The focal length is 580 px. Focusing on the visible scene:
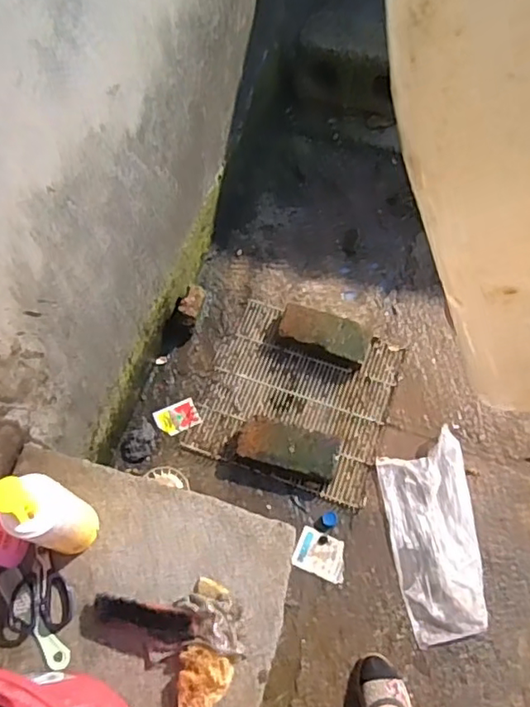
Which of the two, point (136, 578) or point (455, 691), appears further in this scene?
point (455, 691)

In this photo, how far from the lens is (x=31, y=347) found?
89.9 cm

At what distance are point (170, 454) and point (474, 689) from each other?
2.750 feet

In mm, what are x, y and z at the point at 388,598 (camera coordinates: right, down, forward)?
(271, 540, 1283)

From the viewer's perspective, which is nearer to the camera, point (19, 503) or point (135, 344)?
point (19, 503)

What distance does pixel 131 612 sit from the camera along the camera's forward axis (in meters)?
0.83

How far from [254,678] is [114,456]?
728 mm

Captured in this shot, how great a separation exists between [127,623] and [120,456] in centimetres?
62.6

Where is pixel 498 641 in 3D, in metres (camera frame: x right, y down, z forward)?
(0.501, 0.619, 1.253)

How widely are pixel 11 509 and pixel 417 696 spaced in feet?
3.20

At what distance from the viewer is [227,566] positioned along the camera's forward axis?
0.89 metres

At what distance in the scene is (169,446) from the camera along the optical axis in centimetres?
144.9

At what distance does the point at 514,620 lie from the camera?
4.168 ft

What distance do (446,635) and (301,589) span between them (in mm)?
323

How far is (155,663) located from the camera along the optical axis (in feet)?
2.69

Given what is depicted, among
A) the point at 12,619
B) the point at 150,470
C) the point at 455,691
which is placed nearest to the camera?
the point at 12,619

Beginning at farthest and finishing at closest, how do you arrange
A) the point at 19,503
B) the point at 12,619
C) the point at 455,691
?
the point at 455,691 → the point at 12,619 → the point at 19,503

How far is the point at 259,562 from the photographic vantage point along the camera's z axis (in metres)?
0.89

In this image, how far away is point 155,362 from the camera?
1.54 metres

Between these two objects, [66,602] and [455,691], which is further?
[455,691]

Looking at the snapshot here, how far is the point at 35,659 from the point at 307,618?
2.101 ft

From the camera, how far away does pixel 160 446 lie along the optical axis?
1.45 meters

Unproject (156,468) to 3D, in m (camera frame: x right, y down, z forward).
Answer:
(-0.264, 0.280, 1.415)
